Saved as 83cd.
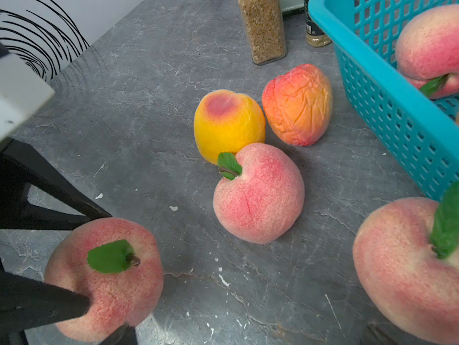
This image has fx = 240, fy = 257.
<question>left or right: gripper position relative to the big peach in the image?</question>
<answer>left</answer>
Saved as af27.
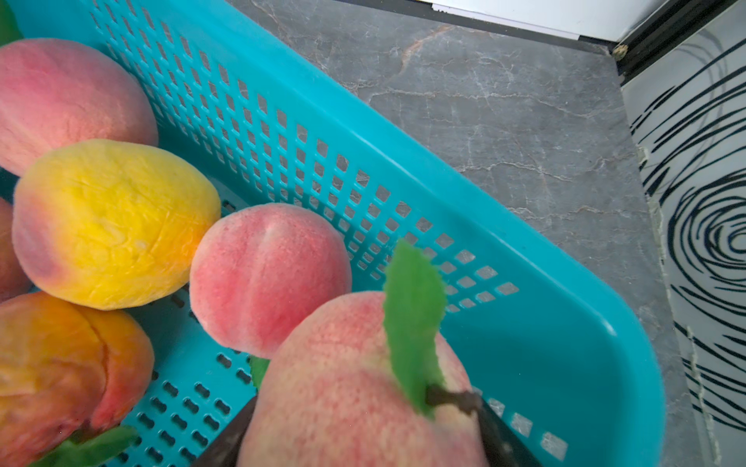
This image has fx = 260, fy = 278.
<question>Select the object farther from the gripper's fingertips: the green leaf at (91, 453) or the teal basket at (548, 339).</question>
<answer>the green leaf</answer>
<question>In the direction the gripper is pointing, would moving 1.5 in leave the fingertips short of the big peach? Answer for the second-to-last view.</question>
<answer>no</answer>
